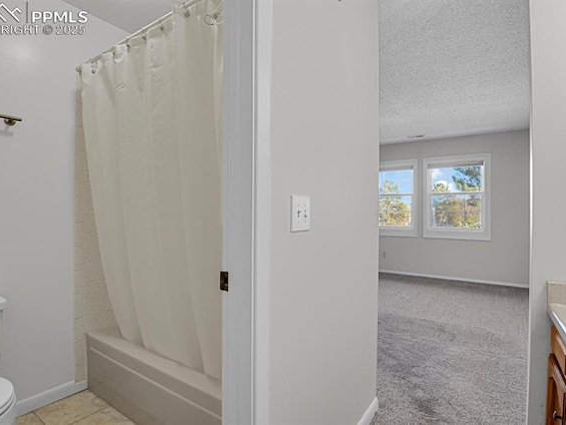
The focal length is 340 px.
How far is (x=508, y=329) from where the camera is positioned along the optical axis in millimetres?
3319

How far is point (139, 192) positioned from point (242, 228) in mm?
1135

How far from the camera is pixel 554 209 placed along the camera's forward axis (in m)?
1.34

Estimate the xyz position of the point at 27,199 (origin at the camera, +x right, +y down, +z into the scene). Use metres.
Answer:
(-1.52, -0.08, 1.99)

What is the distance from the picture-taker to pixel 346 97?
1.51 meters

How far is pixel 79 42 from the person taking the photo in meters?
2.21

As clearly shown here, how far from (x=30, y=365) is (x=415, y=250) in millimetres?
5572

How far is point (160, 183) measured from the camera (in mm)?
1748

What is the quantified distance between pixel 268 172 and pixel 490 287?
5323mm

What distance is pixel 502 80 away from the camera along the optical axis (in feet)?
10.8

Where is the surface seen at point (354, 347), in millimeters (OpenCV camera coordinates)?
(347, 658, 1638)

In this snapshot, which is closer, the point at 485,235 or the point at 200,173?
the point at 200,173

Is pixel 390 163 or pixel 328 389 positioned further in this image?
pixel 390 163

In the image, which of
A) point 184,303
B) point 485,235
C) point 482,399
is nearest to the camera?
point 184,303

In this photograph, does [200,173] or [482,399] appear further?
[482,399]

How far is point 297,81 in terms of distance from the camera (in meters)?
1.17

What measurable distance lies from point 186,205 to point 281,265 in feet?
2.31

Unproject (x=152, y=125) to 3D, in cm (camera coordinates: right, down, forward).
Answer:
(-68, -46, 175)

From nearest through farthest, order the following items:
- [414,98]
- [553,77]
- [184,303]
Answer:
1. [553,77]
2. [184,303]
3. [414,98]

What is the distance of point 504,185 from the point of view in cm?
517

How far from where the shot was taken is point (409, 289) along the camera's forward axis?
503 cm

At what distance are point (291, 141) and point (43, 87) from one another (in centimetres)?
183

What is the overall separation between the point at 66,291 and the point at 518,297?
515 cm
